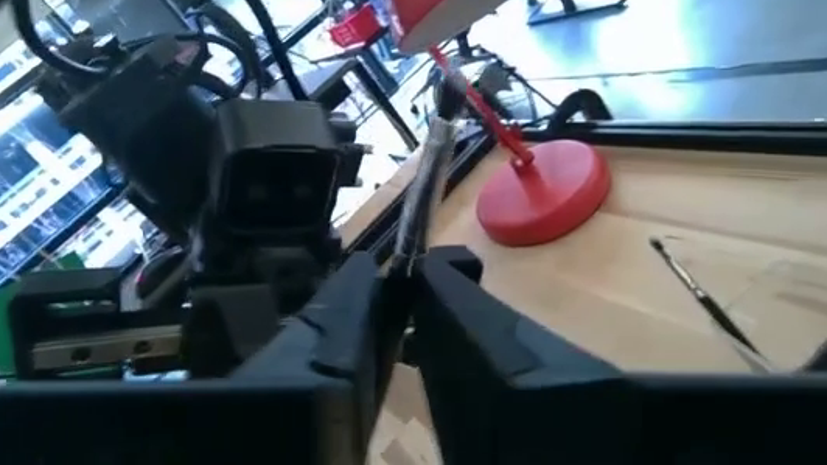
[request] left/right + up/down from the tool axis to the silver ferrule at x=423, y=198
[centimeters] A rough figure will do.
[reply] 0 cm right, 2 cm up
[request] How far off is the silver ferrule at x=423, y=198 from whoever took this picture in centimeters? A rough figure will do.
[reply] Around 10 cm
